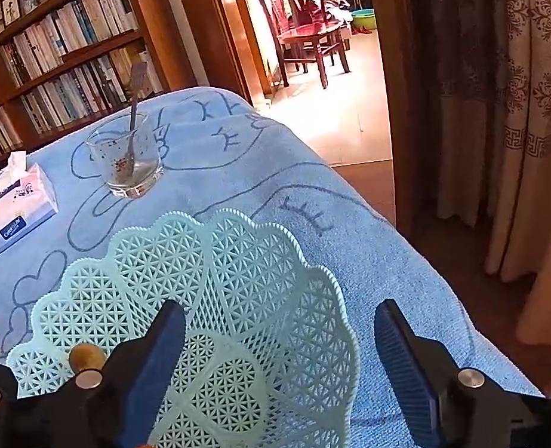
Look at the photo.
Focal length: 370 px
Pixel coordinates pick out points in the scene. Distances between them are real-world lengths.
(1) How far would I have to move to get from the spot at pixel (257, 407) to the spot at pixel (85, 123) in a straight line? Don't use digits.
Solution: Fifty-seven inches.
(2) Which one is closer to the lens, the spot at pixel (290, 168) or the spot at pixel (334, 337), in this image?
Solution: The spot at pixel (334, 337).
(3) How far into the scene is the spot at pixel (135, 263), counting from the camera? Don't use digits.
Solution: Nine inches.
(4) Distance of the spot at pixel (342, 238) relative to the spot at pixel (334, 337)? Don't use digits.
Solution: Three inches.
